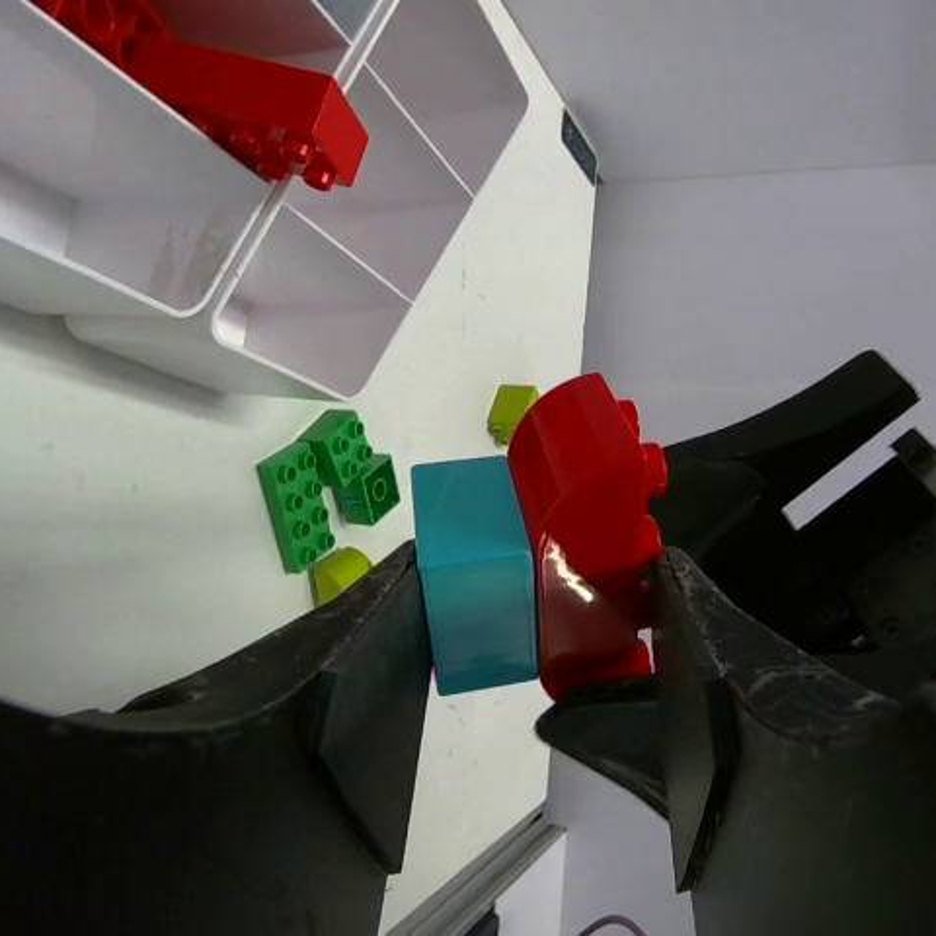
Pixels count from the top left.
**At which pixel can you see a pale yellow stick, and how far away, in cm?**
This photo doesn't show any pale yellow stick.

**Point to a red lego, then give the depth in cm.**
591,515, 12.7 centimeters

**What's the light blue lego near 474,587's width?**
1.8 centimeters

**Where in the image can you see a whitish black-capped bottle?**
I can't find the whitish black-capped bottle in this picture.

